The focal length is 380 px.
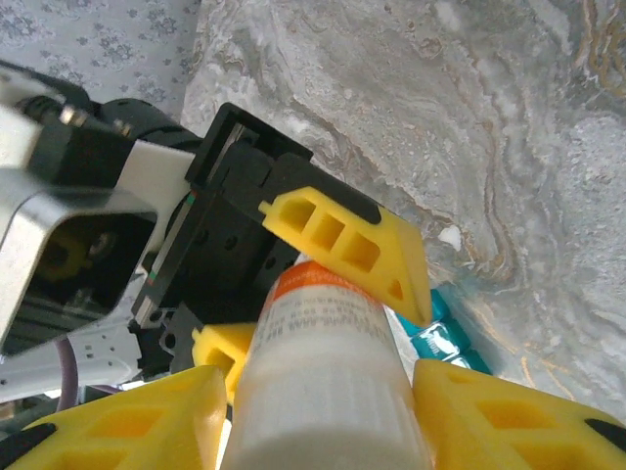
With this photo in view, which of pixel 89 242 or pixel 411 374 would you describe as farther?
pixel 411 374

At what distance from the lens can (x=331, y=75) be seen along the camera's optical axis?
15.90 inches

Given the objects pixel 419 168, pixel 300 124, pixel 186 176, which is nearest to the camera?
pixel 186 176

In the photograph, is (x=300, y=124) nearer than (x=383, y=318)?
No

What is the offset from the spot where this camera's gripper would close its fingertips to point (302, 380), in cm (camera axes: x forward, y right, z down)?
(-1.8, -0.3, -0.7)

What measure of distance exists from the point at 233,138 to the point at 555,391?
0.28m

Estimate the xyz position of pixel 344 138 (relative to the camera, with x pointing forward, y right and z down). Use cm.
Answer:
(39.6, 3.2, -10.0)

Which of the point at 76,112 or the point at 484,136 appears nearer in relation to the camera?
the point at 76,112

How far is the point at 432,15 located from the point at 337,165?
16.0 centimetres

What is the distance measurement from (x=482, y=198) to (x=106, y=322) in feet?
1.48

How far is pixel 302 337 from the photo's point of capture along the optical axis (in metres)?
0.09

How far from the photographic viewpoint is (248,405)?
0.249ft

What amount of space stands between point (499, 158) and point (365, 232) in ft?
0.71

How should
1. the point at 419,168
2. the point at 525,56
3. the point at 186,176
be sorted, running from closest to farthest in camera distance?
the point at 186,176, the point at 525,56, the point at 419,168

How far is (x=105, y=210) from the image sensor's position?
0.09 meters

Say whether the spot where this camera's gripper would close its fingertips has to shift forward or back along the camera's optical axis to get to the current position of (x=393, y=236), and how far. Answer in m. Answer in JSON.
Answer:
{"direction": "forward", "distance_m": 0.024}

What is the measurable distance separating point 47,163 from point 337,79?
1.150 ft

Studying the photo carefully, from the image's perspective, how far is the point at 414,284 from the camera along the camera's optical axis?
4.67 inches

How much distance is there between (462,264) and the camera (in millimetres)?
314

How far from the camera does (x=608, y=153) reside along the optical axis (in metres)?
0.24

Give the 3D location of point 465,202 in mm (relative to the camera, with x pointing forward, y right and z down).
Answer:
(308, 122, -27)

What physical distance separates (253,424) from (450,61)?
0.32 meters

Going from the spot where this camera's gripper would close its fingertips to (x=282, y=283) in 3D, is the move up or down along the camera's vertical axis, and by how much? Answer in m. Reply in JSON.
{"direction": "up", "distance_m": 0.019}

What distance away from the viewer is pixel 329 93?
1.334 ft

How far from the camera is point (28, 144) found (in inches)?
3.60

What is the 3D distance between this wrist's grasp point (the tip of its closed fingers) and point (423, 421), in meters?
0.03

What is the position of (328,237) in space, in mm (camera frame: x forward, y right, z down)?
(127, 5, 1)
